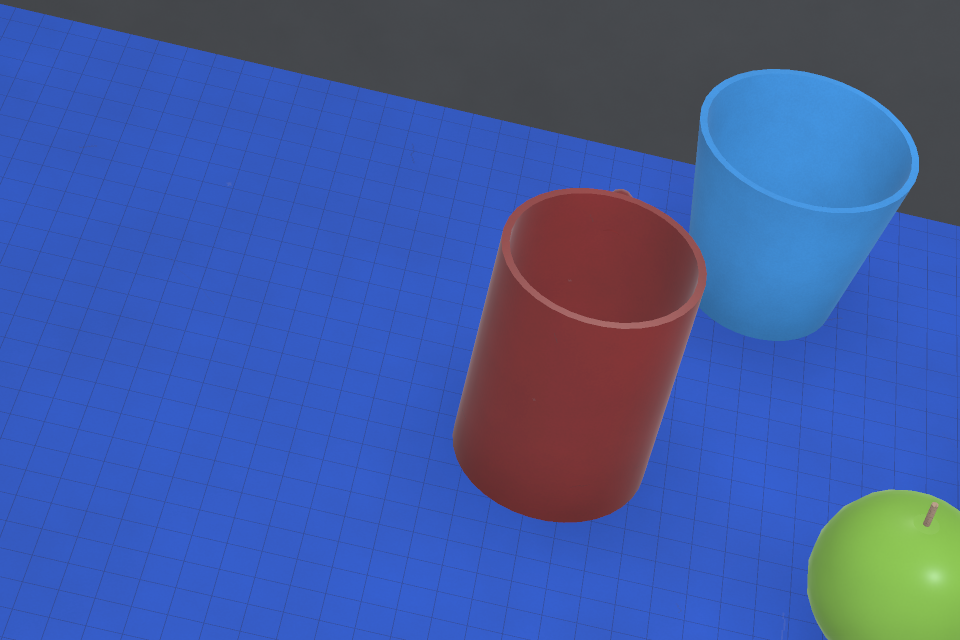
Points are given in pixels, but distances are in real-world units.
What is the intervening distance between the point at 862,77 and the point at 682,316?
0.453 metres

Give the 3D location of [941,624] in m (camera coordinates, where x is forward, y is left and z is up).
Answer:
(0.889, -0.160, -0.106)

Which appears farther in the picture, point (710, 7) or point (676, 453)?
point (710, 7)

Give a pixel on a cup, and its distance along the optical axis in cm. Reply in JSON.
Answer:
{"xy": [802, 159], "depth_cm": 107.3}

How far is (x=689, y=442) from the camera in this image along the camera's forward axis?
100.1 centimetres

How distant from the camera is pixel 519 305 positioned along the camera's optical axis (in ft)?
2.958

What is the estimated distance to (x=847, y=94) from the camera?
105.3 cm

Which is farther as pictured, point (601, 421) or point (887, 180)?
point (887, 180)

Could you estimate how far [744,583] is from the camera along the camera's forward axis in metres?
0.951

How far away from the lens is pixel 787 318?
1.043 m

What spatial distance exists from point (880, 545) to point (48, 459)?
30.0 centimetres

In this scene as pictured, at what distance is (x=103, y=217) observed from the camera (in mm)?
1034

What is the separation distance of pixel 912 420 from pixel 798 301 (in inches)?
2.62

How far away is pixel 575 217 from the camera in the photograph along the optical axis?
949mm

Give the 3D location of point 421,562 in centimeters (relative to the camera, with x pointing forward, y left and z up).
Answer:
(92.9, 2.1, -8.8)

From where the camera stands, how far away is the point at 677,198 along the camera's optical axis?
1111 mm

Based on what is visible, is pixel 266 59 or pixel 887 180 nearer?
pixel 887 180

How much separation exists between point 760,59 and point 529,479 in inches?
17.39
